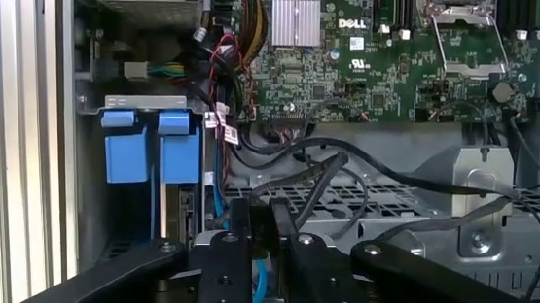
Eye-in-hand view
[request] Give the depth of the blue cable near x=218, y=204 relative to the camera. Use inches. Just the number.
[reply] 10.6
